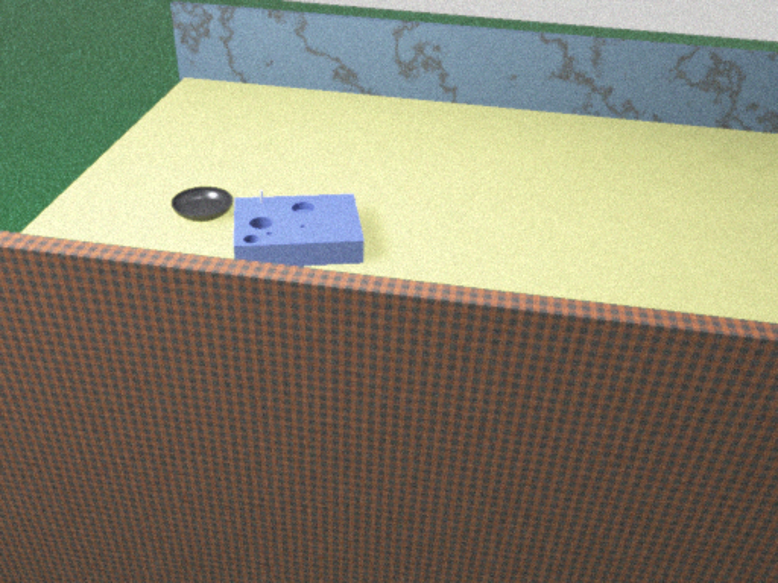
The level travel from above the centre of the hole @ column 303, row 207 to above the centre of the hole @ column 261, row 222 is 7 cm.
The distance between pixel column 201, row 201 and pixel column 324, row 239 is 27 cm.
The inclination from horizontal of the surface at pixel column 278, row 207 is 0 deg.
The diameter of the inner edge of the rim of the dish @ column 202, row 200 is 9 cm.
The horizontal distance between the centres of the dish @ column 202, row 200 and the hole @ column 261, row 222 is 14 cm.
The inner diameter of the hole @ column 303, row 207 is 4 cm.
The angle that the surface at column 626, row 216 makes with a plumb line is 90 deg.
